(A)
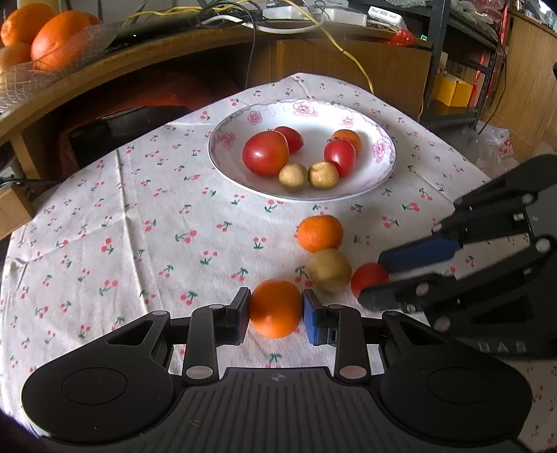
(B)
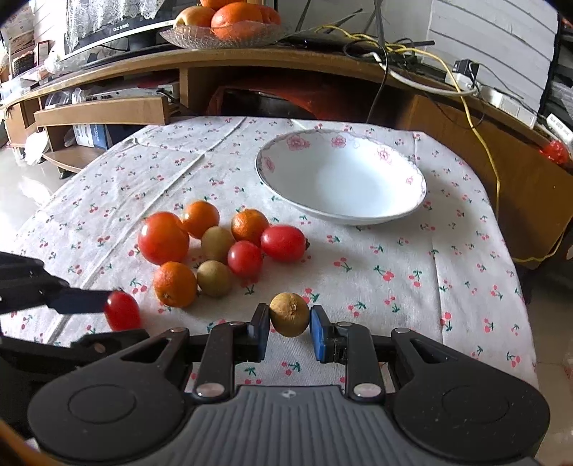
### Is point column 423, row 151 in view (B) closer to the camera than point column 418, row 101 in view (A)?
yes

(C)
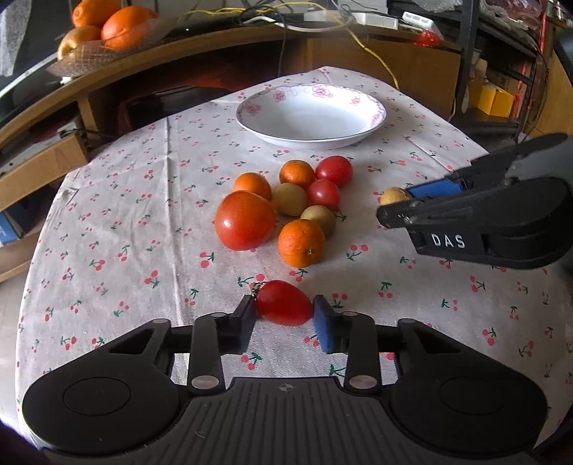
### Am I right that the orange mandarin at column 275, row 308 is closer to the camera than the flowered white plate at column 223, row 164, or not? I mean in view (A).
yes

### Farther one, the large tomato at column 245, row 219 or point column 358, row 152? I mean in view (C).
point column 358, row 152

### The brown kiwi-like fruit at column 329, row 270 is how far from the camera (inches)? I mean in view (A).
6.3 inches

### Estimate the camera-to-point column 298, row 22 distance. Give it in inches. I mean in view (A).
12.0 inches

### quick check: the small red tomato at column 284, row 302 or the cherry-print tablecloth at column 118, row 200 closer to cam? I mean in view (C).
the small red tomato

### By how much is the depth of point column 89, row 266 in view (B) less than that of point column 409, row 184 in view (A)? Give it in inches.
1.9 inches

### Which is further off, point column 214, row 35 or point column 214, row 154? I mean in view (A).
point column 214, row 35

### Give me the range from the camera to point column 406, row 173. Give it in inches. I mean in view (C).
9.9 inches

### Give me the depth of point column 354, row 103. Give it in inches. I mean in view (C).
12.9 inches

